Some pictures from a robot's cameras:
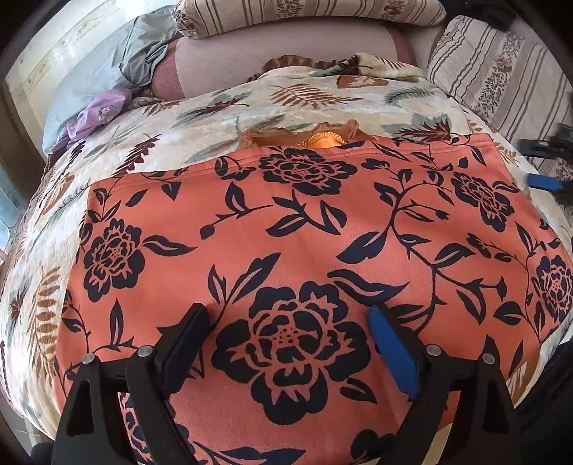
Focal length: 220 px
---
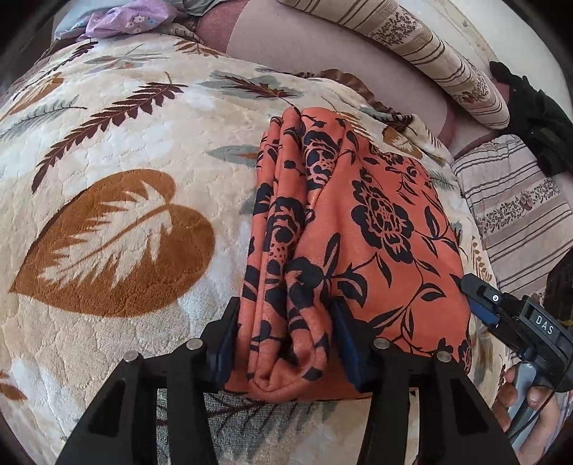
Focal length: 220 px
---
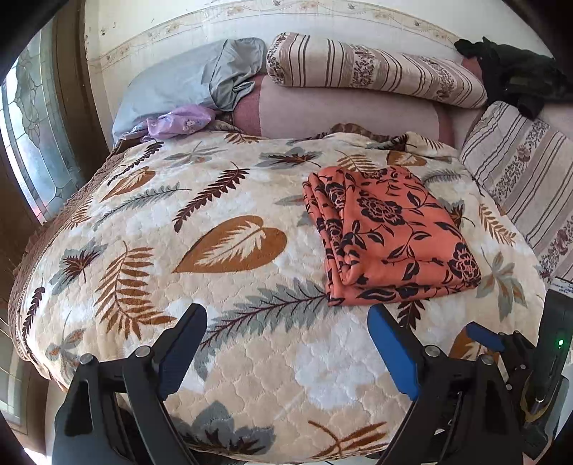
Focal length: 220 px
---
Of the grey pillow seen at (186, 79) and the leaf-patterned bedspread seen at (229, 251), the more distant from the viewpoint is the grey pillow.
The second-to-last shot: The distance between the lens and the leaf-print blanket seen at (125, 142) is 142 mm.
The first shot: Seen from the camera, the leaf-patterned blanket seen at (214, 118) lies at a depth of 293 mm.
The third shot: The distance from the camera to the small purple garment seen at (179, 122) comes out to 523 mm.
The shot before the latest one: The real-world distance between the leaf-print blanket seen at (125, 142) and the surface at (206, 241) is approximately 128 mm.
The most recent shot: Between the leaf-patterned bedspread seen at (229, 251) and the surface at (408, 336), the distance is 259 mm.
